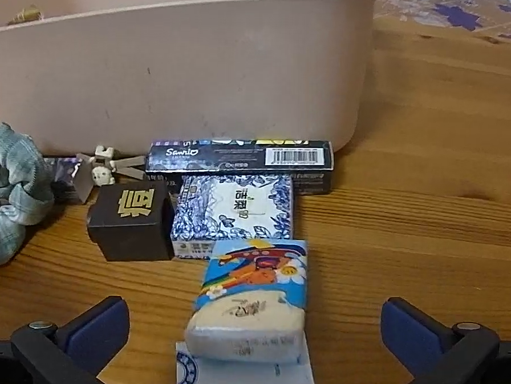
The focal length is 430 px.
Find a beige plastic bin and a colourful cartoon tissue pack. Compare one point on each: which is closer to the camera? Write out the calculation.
Beige plastic bin: pixel (230, 32), depth ≈ 20.3 cm
Colourful cartoon tissue pack: pixel (249, 316), depth ≈ 16.7 cm
Depths: 16.7 < 20.3
Answer: colourful cartoon tissue pack
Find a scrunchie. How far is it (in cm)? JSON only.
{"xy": [11, 198], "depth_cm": 23.6}
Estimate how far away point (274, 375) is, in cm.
17.2
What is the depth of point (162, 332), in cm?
20.6
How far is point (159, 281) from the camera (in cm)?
22.7
